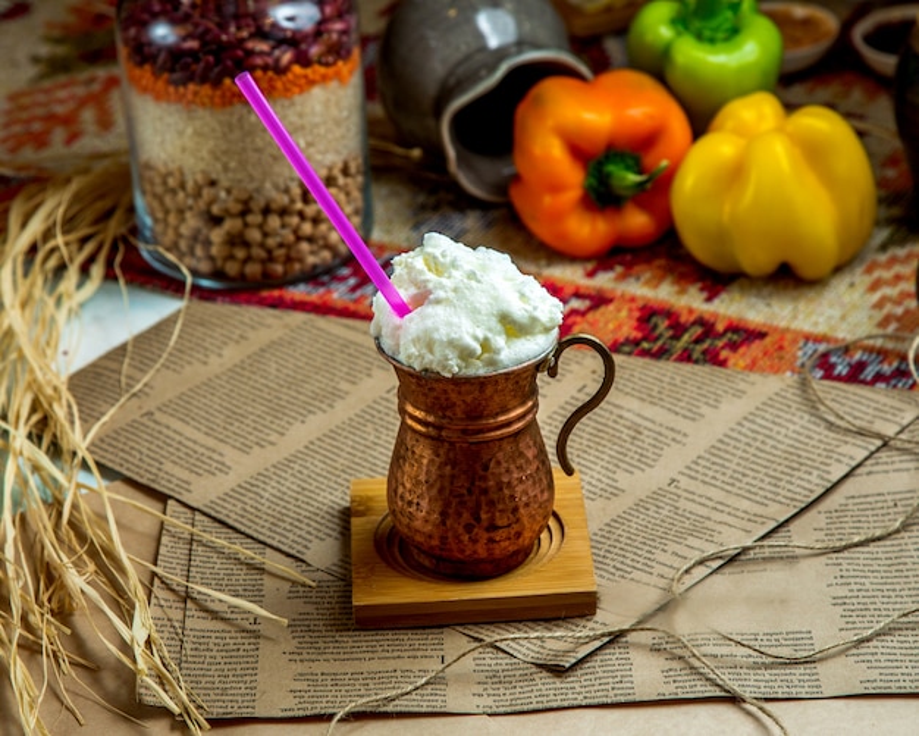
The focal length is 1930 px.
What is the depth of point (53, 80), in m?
1.27
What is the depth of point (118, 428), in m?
0.90
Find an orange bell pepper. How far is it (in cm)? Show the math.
Location: (598, 160)
Endpoints: (554, 247), (642, 72)
Size in the image = √((642 - 554)² + (247 - 72)²) = 196 px
True size ≈ 10.5 cm
Depth = focal length · true size / size in the image = 1930 · 10.5 / 196 = 103.4 cm
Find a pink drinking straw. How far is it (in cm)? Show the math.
Location: (322, 196)
Endpoints: (240, 75), (404, 313)
Size in the image = √((404 - 240)² + (313 - 75)²) = 289 px
True size ≈ 10.8 cm
Depth = focal length · true size / size in the image = 1930 · 10.8 / 289 = 72.1 cm
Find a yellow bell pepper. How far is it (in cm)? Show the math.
Location: (775, 190)
Endpoints: (671, 194), (875, 187)
Size in the image = √((875 - 671)² + (194 - 187)²) = 204 px
True size ≈ 10.5 cm
Depth = focal length · true size / size in the image = 1930 · 10.5 / 204 = 99.3 cm
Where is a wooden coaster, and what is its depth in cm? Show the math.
Location: (469, 600)
Endpoints: (354, 570), (592, 570)
Size in the image = 592 - 354 = 238 px
True size ≈ 9.4 cm
Depth = focal length · true size / size in the image = 1930 · 9.4 / 238 = 76.2 cm
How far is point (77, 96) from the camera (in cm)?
124.8
